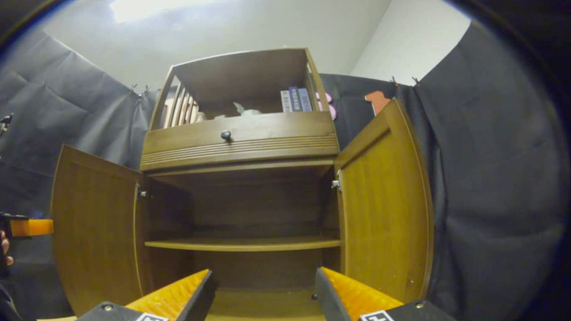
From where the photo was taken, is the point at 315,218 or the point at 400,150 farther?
the point at 315,218

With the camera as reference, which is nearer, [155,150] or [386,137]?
[386,137]

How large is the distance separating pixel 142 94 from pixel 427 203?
4.427ft

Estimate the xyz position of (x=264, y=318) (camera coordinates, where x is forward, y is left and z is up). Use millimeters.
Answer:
(409, 45, -524)

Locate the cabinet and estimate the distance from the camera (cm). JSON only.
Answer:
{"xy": [244, 209], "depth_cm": 75.6}

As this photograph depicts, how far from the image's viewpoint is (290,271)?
689 millimetres

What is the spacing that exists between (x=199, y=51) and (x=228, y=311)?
8.141 feet

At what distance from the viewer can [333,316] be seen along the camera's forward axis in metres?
0.078

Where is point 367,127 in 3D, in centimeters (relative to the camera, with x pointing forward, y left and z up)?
(30.0, -13.2, 6.3)

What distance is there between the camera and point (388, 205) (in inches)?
9.65

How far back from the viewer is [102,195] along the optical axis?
0.287 m

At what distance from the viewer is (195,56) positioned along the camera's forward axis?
182.1cm

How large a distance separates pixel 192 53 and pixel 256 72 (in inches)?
64.04

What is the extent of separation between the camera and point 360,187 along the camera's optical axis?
0.345 meters

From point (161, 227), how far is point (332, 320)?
1.917 ft

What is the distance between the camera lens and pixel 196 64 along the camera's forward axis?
26.64 inches

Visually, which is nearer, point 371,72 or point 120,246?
point 120,246

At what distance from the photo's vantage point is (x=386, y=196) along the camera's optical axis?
254mm
